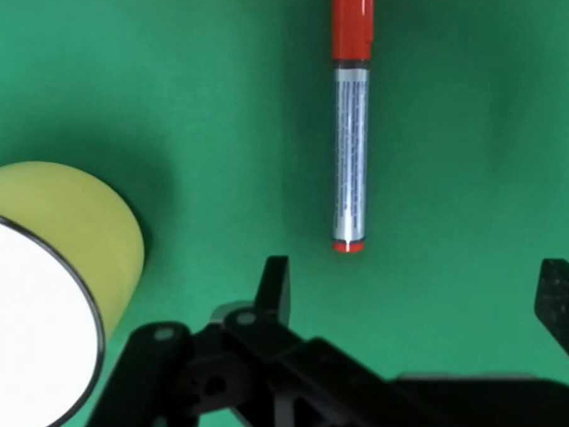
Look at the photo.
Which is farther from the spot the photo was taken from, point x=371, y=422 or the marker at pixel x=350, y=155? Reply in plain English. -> The marker at pixel x=350, y=155 is further away.
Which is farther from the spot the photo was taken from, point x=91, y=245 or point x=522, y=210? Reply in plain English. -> Point x=522, y=210 is further away.
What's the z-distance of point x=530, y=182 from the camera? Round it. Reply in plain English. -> Maybe 25 cm.
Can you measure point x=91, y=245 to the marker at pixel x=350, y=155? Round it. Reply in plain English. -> Looks like 12 cm.
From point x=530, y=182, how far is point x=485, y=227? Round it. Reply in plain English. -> Roughly 3 cm in a straight line.
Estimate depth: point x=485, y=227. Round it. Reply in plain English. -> Looks like 25 cm.
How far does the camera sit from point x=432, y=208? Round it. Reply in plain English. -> 25 cm from the camera.
